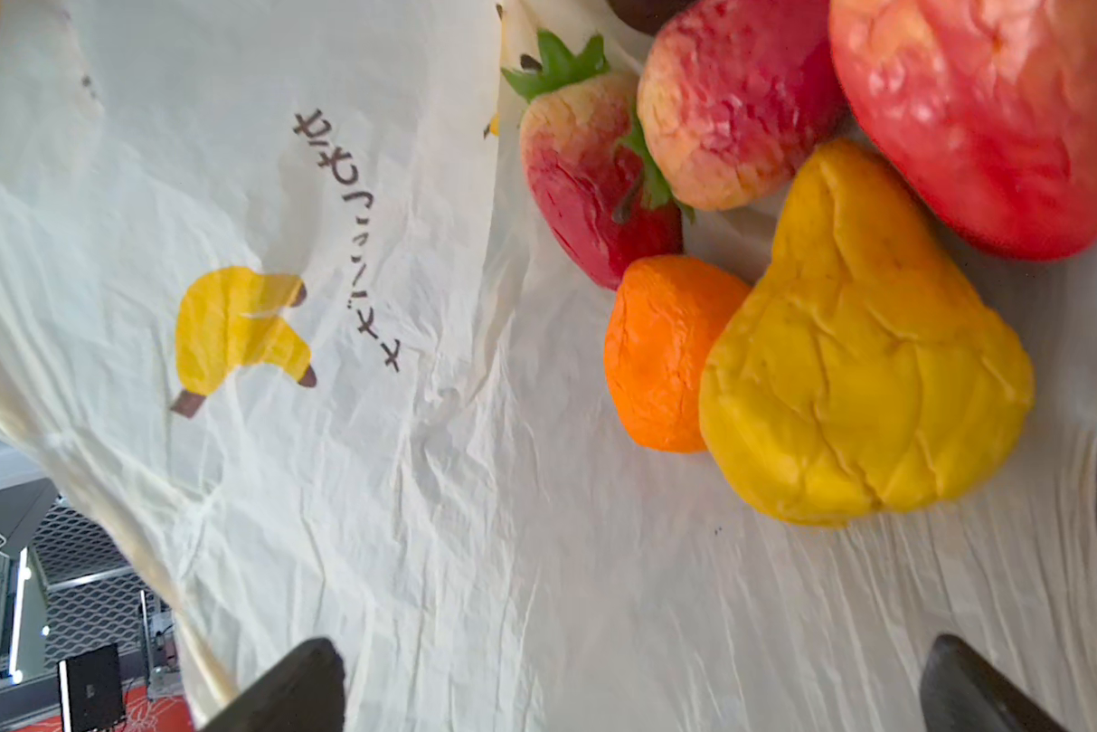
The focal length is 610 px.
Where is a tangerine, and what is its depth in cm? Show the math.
Position in the image: (679, 299)
Opposite edges: (639, 443), (692, 258)
Apparent span = √((692 - 639)² + (443 - 258)²) = 192 px
Physical span ≈ 5.7 cm
Distance = focal length × physical span / apparent span = 610 × 5.7 / 192 = 18.1 cm
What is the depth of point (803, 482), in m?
0.126
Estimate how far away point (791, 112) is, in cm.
15.0
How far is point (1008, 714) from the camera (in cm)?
7.6
